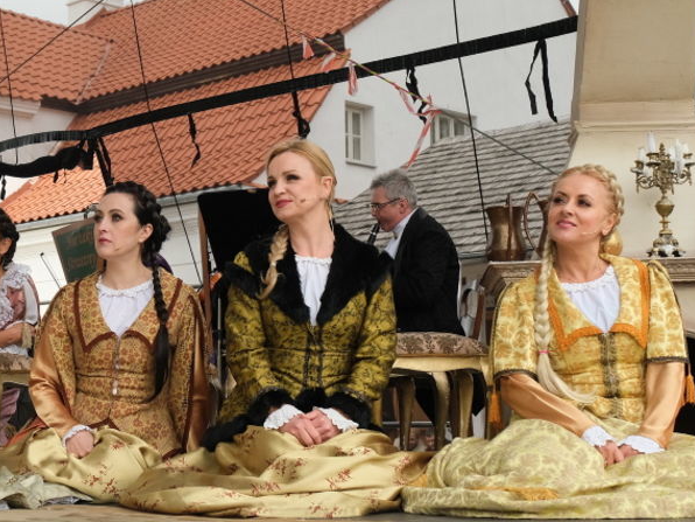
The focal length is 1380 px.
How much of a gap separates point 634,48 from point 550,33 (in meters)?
1.38

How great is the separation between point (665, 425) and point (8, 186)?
17.0 m

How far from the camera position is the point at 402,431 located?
19.4 ft

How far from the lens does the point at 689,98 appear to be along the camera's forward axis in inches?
273

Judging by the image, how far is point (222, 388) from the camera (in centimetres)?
554

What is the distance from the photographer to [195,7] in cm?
1966

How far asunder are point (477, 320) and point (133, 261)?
2.20 meters

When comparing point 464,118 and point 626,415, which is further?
point 464,118

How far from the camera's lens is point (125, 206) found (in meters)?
5.25

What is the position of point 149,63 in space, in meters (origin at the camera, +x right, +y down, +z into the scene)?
(-2.71, -2.71, 18.81)

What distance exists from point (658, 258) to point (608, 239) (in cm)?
127

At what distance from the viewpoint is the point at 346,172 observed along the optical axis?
1657cm

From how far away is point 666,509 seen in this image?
13.1 ft

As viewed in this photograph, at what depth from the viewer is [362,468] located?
173 inches

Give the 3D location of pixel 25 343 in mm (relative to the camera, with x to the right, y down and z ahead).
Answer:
(-1513, 388, 6356)

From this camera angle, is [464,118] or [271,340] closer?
[271,340]

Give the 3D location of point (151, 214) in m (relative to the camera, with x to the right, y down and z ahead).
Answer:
(-0.76, -0.18, 5.33)

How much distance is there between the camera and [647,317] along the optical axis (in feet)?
15.4

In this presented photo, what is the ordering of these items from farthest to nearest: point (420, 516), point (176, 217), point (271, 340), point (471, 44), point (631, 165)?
point (176, 217)
point (471, 44)
point (631, 165)
point (271, 340)
point (420, 516)

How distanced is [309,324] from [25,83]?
14.8 m

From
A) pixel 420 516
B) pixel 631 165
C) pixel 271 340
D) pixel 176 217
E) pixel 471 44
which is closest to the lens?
pixel 420 516

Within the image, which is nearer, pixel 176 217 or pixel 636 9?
pixel 636 9

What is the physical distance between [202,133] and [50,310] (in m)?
11.8
